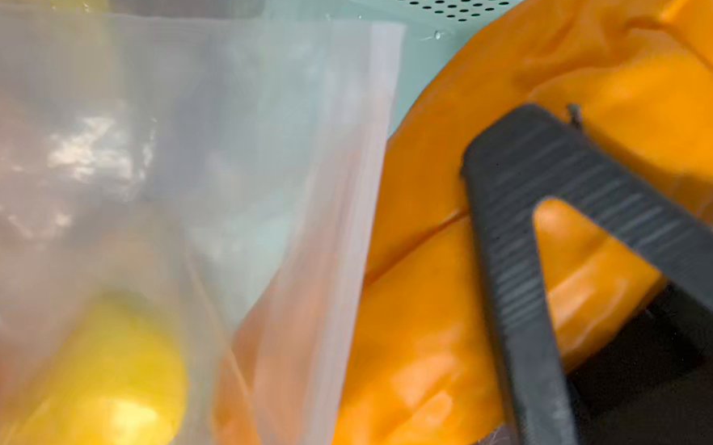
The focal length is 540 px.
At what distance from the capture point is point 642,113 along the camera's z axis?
4.00 inches

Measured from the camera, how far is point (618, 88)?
0.101 meters

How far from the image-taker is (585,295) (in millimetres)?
107

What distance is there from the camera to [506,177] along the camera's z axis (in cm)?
10.1

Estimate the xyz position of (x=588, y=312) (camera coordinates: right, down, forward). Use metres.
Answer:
(0.043, 0.016, 0.108)

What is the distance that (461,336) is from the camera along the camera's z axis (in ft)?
0.354

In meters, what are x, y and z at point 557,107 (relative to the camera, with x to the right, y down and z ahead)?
(0.036, -0.020, 0.104)

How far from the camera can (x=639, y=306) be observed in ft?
0.363

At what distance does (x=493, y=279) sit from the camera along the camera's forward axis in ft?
0.331

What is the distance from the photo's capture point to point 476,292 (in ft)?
0.352

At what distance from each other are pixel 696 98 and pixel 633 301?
1.41 inches

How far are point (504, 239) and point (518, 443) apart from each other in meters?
0.036

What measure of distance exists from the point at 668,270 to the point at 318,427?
64 mm

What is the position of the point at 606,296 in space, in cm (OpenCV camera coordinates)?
(4.6, 1.3, 10.7)

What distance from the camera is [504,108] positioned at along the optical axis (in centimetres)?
10.9
